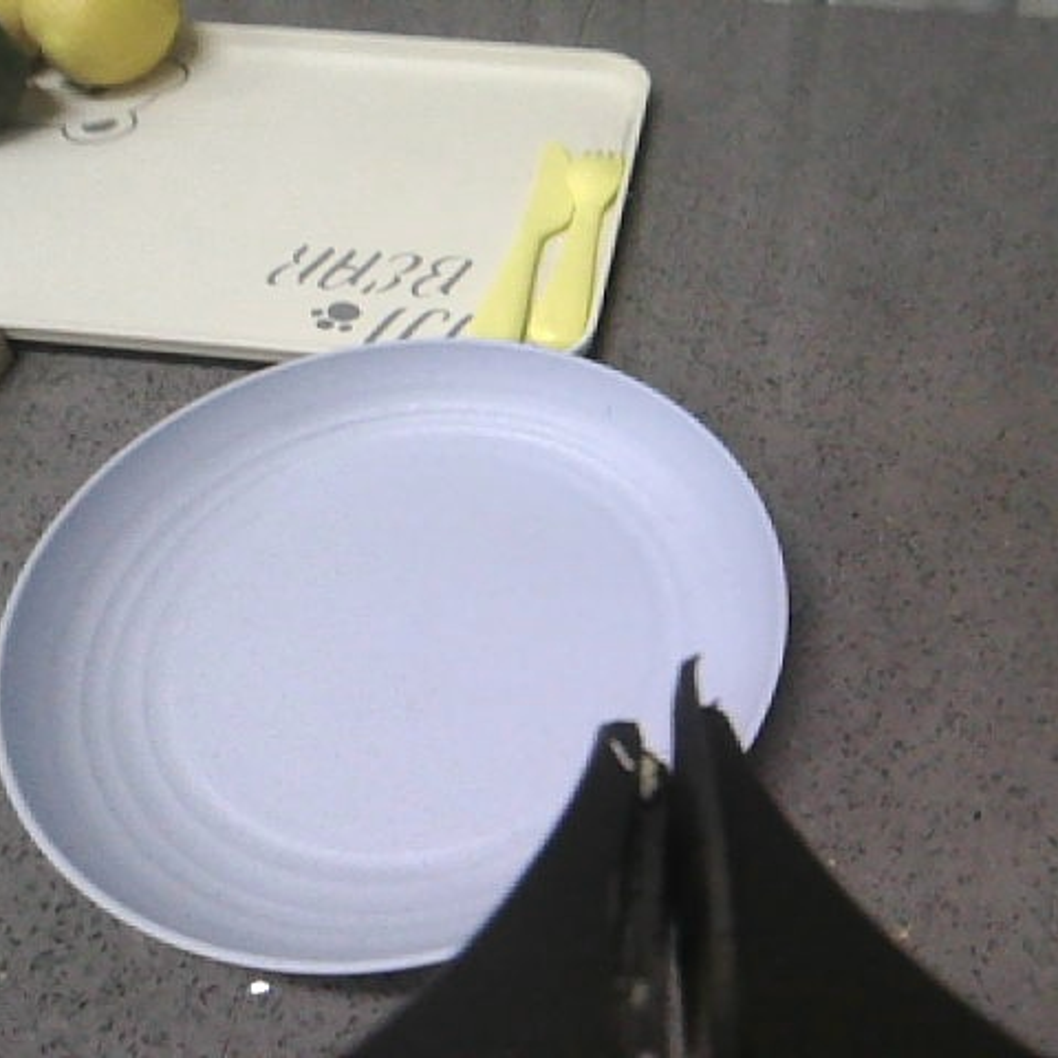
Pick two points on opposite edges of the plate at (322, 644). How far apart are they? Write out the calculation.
True size ≈ 22.3 cm
Opposite edges: (58, 865), (687, 415)
Size in pixels = √((687 − 58)² + (865 − 415)²) = 773 px
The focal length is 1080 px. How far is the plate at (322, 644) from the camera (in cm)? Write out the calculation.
Distance from the camera = focal length × true size ÷ size in pixels = 1080 × 22.3 ÷ 773 = 31.2 cm
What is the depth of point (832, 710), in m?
0.332
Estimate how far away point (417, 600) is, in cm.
35.4
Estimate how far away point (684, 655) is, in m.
0.335
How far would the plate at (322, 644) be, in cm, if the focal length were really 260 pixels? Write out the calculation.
Distance from the camera = focal length × true size ÷ size in pixels = 260 × 22.3 ÷ 773 = 7.5 cm
